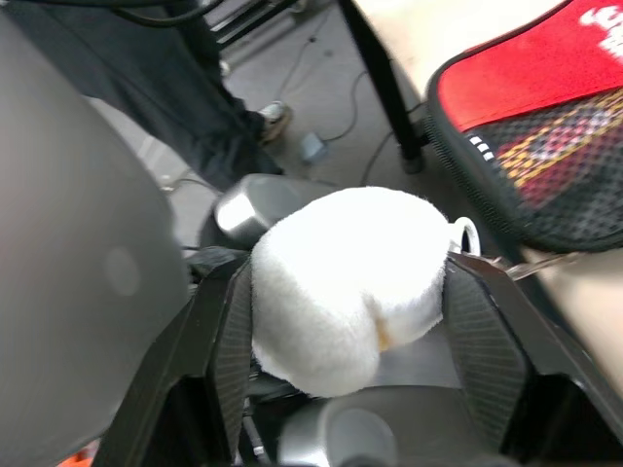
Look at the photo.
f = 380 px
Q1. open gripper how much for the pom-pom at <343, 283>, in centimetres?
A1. The real-world width of the pom-pom at <343, 283> is close to 4.6 cm.

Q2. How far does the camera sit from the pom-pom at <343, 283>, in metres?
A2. The depth of the pom-pom at <343, 283> is 0.089 m.

